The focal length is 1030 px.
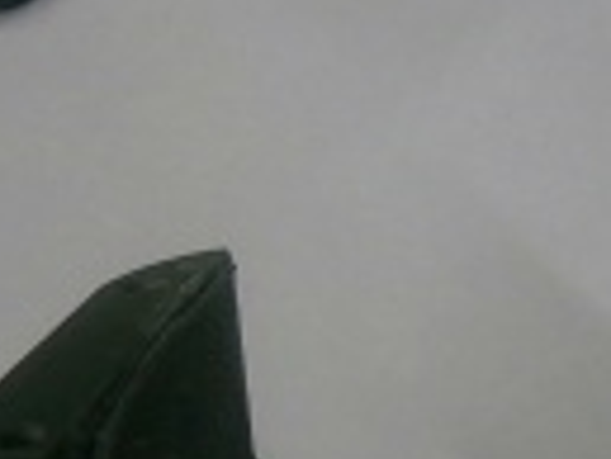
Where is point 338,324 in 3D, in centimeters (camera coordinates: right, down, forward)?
(0.5, 1.4, 15.2)

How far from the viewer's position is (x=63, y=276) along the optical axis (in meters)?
0.179

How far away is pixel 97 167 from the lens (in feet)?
0.620

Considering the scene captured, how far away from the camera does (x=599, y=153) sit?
14.9 cm

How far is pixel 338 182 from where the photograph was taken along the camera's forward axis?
0.166 meters

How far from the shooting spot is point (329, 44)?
182 mm

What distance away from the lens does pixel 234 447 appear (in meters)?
0.098

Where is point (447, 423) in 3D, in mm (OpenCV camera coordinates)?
(19, 26, 136)

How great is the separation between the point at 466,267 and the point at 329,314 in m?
0.021

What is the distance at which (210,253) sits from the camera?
99 mm

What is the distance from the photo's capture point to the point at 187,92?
190 mm

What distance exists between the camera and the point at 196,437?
89 millimetres

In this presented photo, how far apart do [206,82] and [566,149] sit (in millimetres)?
68

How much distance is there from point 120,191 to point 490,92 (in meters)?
0.064

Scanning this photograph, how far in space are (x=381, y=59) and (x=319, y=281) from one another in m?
0.042

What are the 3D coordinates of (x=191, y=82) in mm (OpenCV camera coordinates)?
(-18, -25, 191)
